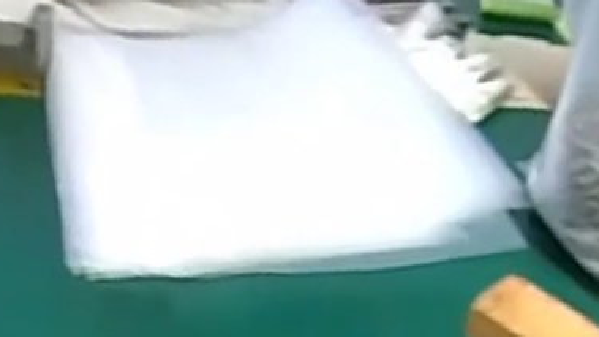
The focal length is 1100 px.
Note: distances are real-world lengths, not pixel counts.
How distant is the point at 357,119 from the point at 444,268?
0.697 ft

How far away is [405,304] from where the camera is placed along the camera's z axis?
0.574 m

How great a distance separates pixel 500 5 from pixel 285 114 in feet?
0.679

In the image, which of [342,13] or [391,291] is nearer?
[391,291]

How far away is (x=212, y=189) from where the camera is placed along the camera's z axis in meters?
0.868

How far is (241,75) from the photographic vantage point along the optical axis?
810mm

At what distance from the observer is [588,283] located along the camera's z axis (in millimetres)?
593

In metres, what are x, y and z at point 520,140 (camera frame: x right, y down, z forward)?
(0.156, -0.020, 0.768)

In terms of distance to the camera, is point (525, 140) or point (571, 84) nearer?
point (571, 84)

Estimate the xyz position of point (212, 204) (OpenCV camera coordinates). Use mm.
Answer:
(-68, 28, 875)

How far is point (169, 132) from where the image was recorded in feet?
2.751

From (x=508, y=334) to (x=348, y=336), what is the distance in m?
0.094

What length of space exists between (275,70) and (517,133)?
0.180 m

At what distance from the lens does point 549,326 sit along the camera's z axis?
1.741 feet

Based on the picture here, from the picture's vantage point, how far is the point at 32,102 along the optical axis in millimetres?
708

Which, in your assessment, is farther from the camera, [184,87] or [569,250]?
[184,87]

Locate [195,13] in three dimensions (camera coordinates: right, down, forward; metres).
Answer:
(-0.076, -0.113, 0.805)

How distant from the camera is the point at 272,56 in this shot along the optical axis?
803mm

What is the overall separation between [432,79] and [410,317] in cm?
24.2

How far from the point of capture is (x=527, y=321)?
536 mm

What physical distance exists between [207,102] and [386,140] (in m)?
0.137
